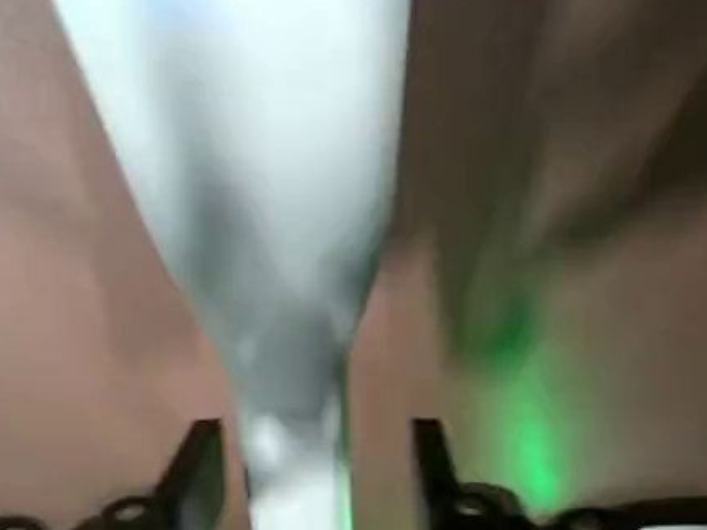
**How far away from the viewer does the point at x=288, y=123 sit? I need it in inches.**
3.5in

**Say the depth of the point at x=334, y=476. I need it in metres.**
0.142m

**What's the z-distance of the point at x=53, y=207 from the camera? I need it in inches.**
6.7in

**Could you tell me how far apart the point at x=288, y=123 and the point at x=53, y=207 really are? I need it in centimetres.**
11.0cm

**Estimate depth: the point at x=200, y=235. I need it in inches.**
4.0in

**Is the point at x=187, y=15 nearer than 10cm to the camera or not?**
Yep

